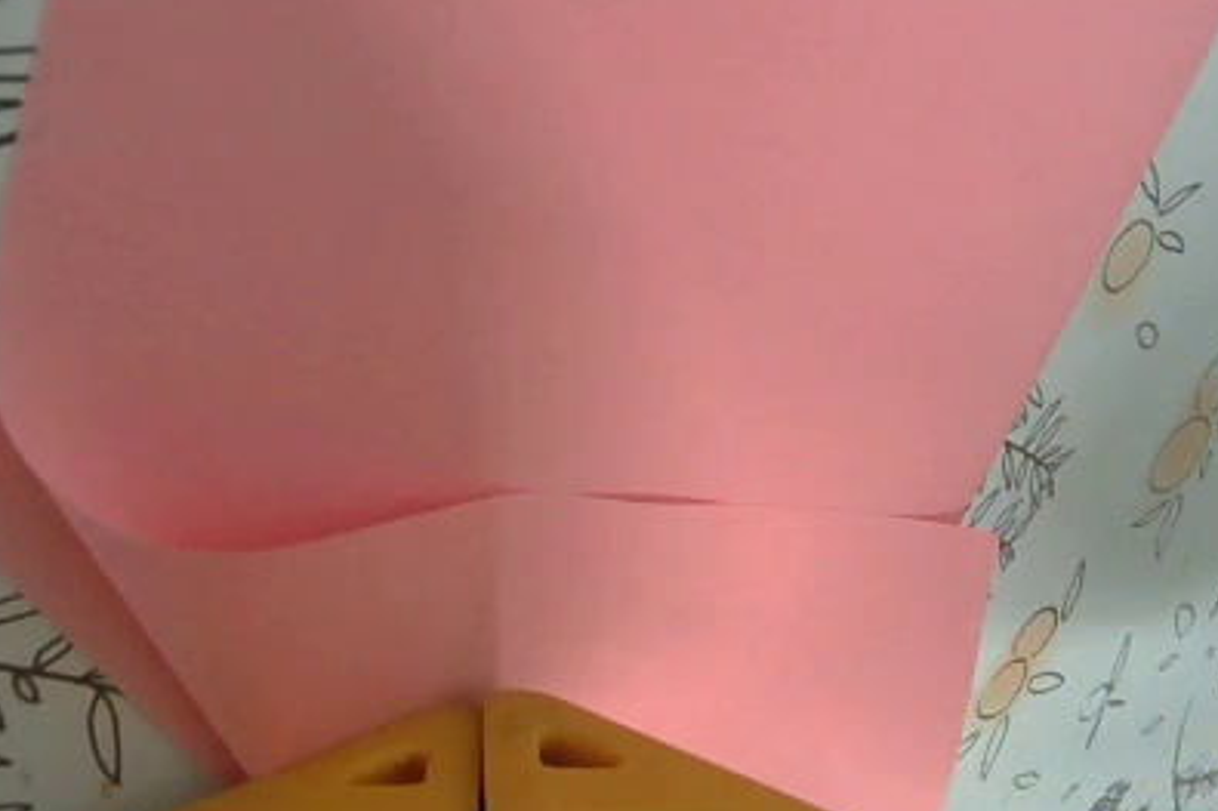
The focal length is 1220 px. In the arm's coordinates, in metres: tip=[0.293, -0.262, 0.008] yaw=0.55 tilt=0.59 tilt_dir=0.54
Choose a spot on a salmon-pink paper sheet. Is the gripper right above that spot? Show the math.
Salmon-pink paper sheet: pixel (636, 4)
Going straight down, the gripper lands at: (471, 748)
Error right in the picture: about 0.012 m
Error up in the picture: about 0.056 m
Picture right, in the arm's axes = (cos(yaw), sin(yaw)) = (cos(0.55), sin(0.55)) = (0.853, 0.523)
Picture up, in the arm's axes = (-sin(yaw), cos(yaw)) = (-0.523, 0.853)
Move = error right * picture right + error up * picture up = 0.012 * (0.853, 0.523) + 0.056 * (-0.523, 0.853) = (-0.019, 0.054) m
New position = tip + move = (0.293, -0.262) + (-0.019, 0.054) = (0.274, -0.208) m
Distance to move = sqrt((-0.019)^2 + 0.054^2) = 0.057 m
Lined up (within 0.02 m)? 0.057 >= 0.02, so no
